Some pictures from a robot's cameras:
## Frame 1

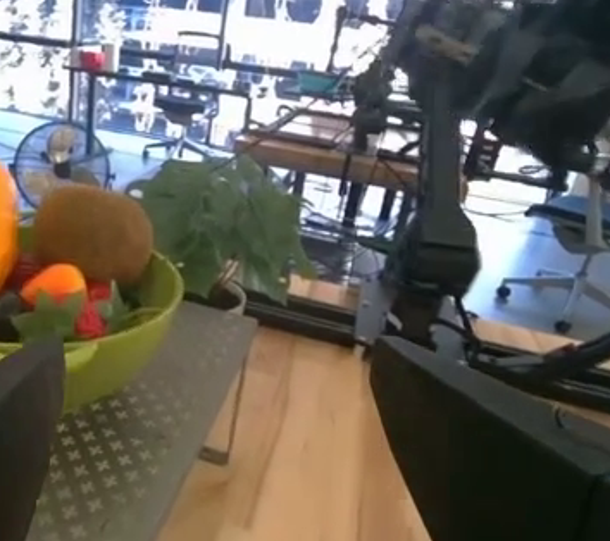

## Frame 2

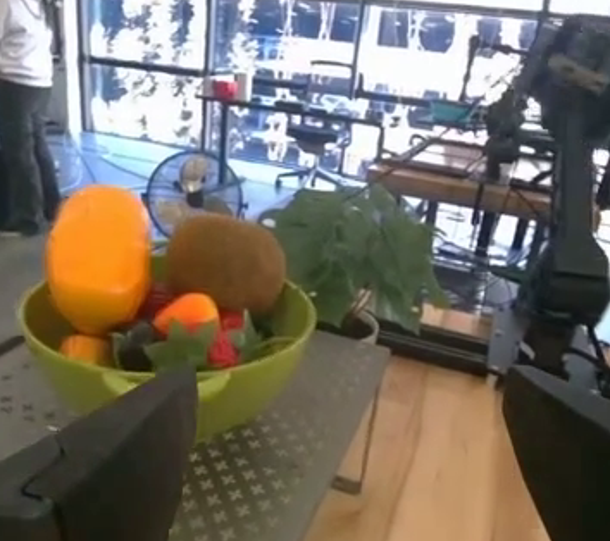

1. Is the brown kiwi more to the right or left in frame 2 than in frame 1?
right
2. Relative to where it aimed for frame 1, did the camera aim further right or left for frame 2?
left
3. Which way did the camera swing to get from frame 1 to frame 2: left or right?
left
